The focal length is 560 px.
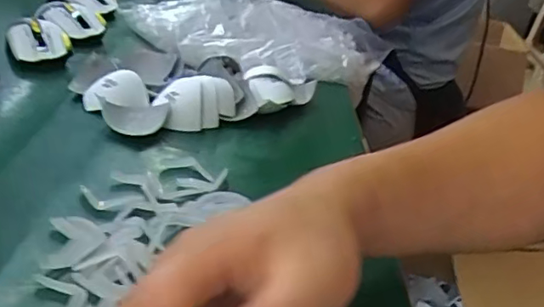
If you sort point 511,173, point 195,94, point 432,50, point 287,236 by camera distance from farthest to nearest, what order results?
point 432,50, point 195,94, point 511,173, point 287,236

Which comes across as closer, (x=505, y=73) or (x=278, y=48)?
(x=278, y=48)

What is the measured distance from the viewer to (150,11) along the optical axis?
0.746 m

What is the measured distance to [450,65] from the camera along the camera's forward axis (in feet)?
3.443

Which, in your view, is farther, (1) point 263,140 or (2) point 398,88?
(2) point 398,88

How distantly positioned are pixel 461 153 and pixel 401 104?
0.756 m

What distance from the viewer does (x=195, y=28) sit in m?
0.696

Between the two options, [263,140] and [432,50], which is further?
[432,50]

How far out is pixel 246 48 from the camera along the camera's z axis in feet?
2.219

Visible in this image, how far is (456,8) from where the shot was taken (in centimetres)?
97.6

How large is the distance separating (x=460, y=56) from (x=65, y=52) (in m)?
0.718

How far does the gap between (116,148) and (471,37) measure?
0.773 metres

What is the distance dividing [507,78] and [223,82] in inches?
40.73

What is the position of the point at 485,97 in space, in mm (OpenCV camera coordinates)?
(504, -132, 1337)

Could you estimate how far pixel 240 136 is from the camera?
53.2 cm

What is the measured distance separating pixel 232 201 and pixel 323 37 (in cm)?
42.6

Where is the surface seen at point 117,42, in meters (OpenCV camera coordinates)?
(-0.218, -0.156, 0.796)

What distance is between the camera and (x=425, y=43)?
0.992 meters

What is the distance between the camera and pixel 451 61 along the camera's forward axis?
3.435ft

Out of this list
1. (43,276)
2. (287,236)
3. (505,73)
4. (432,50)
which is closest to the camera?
(287,236)

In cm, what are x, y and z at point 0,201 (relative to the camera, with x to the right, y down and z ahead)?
(-18.7, 3.3, 38.5)

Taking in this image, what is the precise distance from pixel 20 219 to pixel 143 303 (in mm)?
202

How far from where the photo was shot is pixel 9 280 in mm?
321
